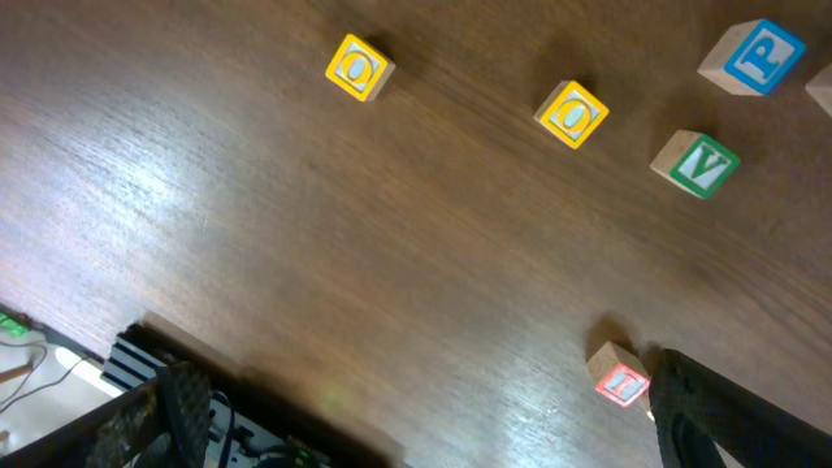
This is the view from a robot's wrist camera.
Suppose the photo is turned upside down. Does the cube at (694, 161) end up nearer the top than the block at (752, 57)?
yes
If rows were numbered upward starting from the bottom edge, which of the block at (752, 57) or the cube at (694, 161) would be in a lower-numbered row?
the cube
